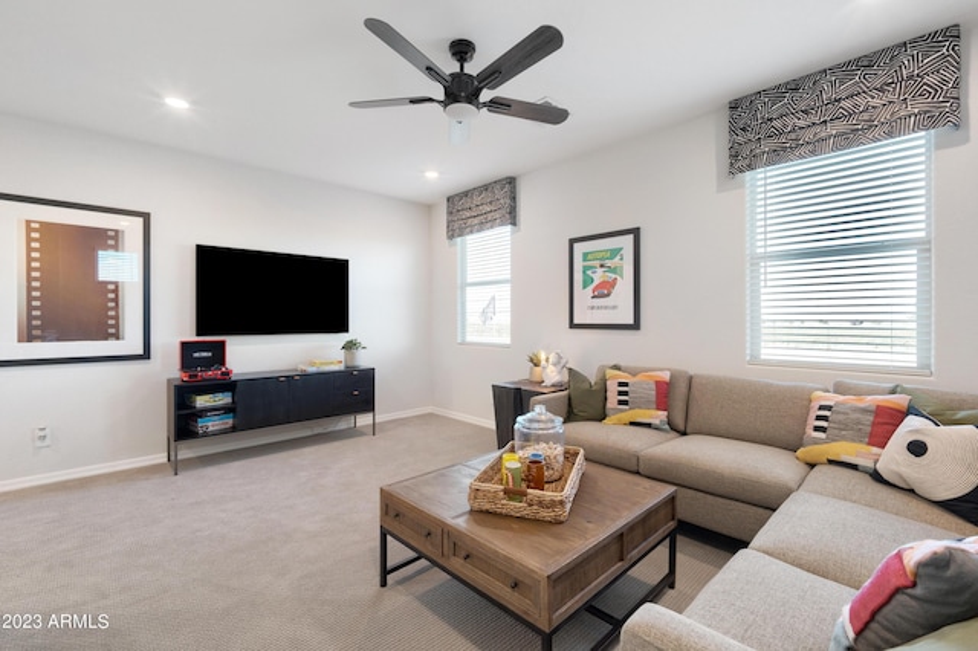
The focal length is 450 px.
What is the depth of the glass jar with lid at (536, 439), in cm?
203.9
